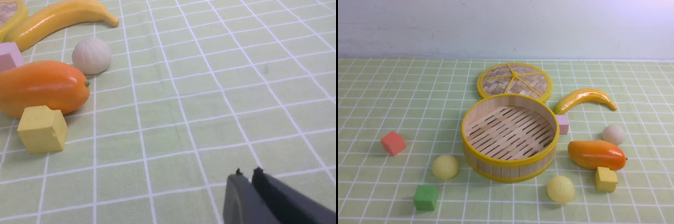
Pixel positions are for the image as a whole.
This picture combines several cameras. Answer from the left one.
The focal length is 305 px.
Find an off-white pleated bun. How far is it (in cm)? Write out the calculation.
Pixel: (91, 55)
Endpoints: (76, 44), (107, 68)
Size in the image = √((107 - 76)² + (68 - 44)²) = 39 px
Actual size ≈ 5.0 cm
Depth = focal length × actual size / size in the image = 305 × 5.0 / 39 = 39.1 cm
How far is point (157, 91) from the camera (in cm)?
36.8
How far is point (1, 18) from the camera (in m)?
0.534
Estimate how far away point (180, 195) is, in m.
0.265
